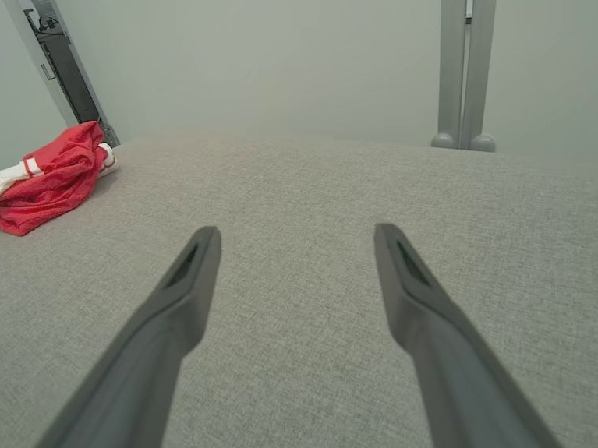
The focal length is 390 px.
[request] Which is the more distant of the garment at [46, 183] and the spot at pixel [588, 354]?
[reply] the garment at [46, 183]
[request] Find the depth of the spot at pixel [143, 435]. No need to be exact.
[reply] around 6 cm
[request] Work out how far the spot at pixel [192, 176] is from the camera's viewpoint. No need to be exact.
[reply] around 42 cm
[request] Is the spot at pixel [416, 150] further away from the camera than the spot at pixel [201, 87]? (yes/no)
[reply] no
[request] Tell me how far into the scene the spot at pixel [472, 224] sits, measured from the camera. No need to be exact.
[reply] around 28 cm
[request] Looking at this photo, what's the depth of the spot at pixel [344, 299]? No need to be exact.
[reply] around 24 cm
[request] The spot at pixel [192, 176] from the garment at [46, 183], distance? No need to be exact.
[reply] around 15 cm
